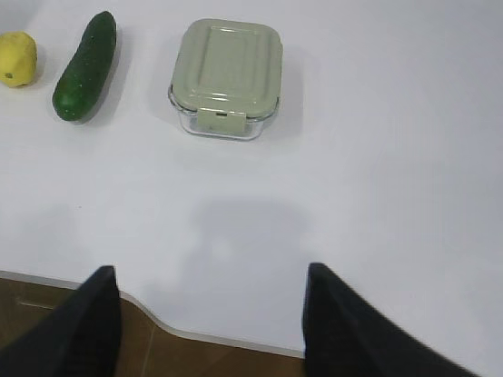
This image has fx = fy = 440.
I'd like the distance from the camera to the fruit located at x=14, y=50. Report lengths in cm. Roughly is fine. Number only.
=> 46
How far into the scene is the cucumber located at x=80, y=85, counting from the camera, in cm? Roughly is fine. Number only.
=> 43
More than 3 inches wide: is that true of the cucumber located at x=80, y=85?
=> no
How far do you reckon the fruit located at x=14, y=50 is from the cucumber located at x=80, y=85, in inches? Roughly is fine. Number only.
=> 4
